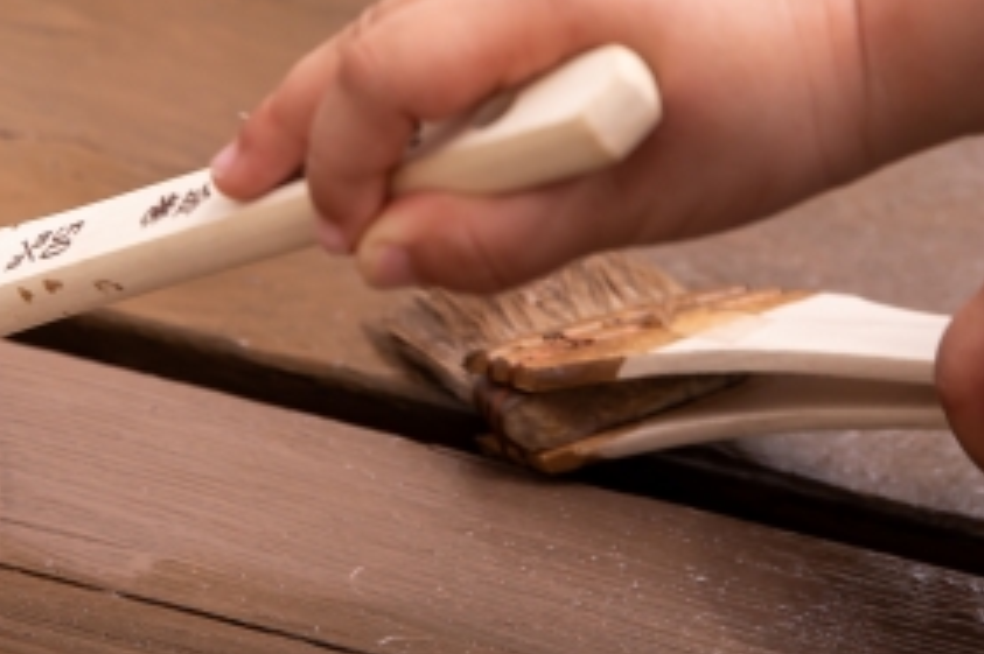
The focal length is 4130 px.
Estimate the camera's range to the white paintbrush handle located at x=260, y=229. 722 millimetres
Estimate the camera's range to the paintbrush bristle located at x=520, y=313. 826 millimetres
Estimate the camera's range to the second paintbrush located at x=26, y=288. 745 millimetres
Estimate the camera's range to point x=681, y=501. 823 millimetres
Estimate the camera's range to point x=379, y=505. 797 millimetres
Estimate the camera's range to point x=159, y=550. 783 millimetres
